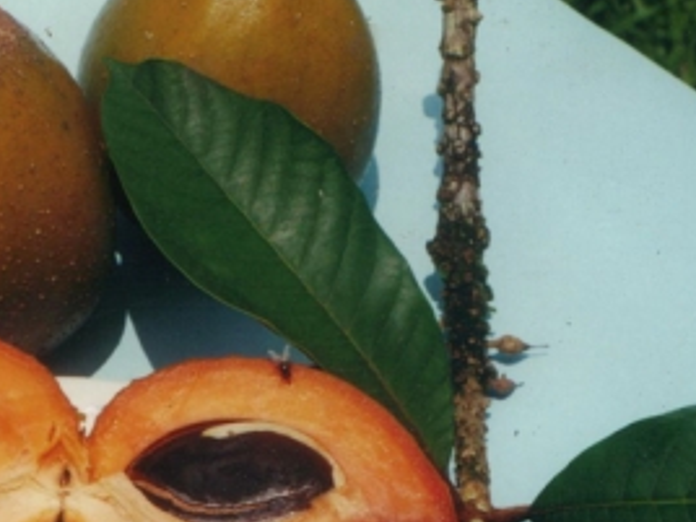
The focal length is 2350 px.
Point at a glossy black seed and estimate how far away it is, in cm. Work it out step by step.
Position in the image: (232, 481)
Edges: (128, 473), (333, 484)
Size in the image = sqrt((333 - 128)^2 + (484 - 473)^2) = 205 px
True size ≈ 5.3 cm
Distance from the camera = focal length * true size / size in the image = 2350 * 5.3 / 205 = 60.8 cm
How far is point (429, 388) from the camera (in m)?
0.636
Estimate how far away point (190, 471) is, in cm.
61.5
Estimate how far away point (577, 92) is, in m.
0.813
